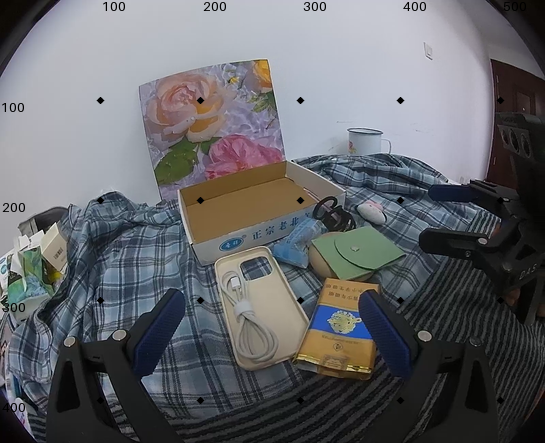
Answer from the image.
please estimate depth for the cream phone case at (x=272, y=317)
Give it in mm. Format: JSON {"estimate_mm": 186}
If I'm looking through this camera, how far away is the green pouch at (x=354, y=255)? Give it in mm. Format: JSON {"estimate_mm": 208}
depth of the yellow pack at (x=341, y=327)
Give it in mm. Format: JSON {"estimate_mm": 138}
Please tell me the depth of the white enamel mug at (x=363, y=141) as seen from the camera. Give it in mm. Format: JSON {"estimate_mm": 485}
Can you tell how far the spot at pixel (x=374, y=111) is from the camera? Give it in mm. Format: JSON {"estimate_mm": 587}
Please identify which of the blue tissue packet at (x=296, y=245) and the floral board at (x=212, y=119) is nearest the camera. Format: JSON {"estimate": "blue tissue packet"}
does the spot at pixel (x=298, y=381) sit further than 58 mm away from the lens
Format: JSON {"estimate": true}
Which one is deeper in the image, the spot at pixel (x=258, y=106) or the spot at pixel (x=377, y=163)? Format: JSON {"estimate": "spot at pixel (x=377, y=163)"}
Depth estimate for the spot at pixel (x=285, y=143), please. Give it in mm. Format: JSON {"estimate_mm": 532}
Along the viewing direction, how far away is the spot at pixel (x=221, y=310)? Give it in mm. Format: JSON {"estimate_mm": 201}
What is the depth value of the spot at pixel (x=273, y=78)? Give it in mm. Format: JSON {"estimate_mm": 427}
